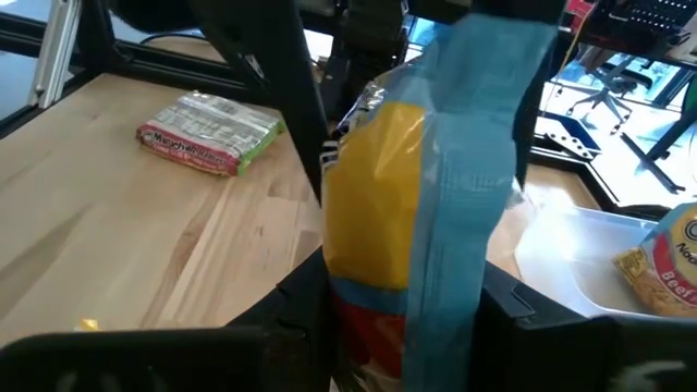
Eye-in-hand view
(1) Tell me which of the spot at pixel (36, 355) and the spot at pixel (39, 77) sits nearer to the lens.
Solution: The spot at pixel (36, 355) is closer to the camera.
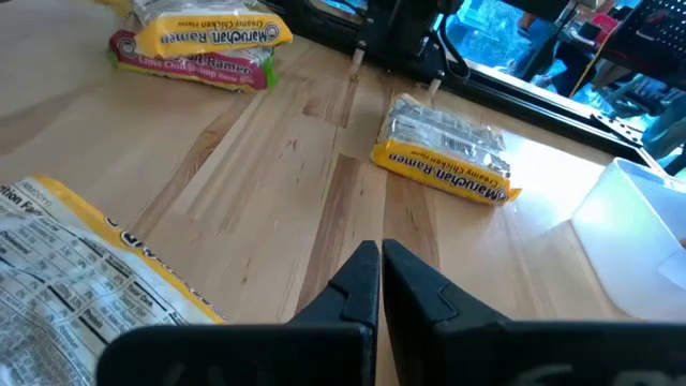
(2) Tell me which of the spot at pixel (554, 84) and the spot at pixel (192, 150) sits nearer to the lens.
Solution: The spot at pixel (192, 150) is closer to the camera.
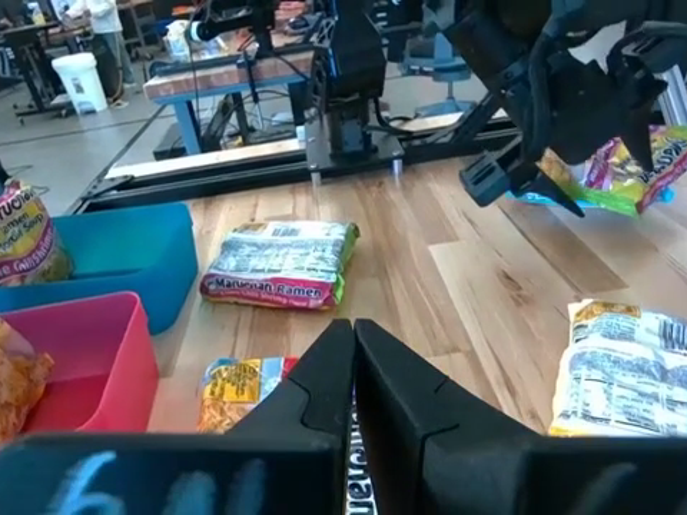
(3) Tell me which of the spot at pixel (285, 261) and the spot at pixel (123, 354) sits nearer to the lens.
Solution: The spot at pixel (123, 354) is closer to the camera.
